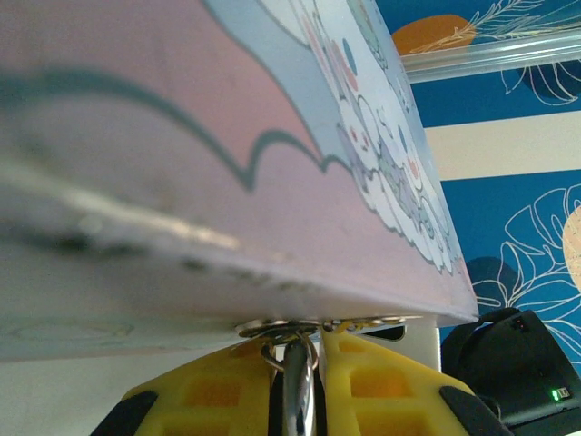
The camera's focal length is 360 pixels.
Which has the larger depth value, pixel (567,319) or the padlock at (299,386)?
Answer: pixel (567,319)
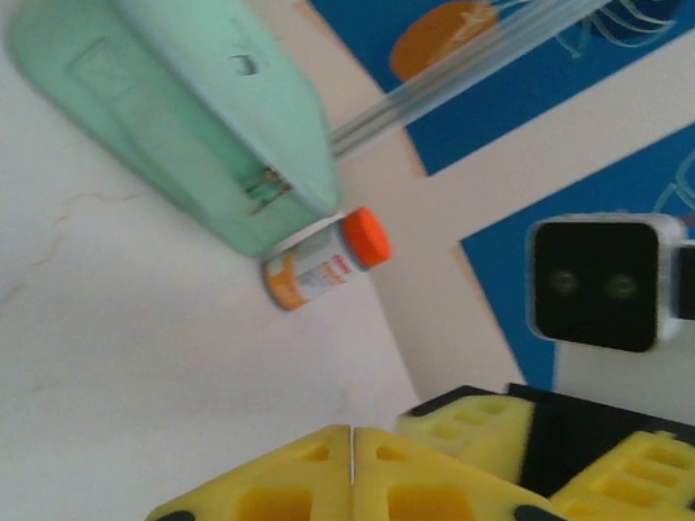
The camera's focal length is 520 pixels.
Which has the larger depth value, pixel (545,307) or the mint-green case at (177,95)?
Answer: mint-green case at (177,95)
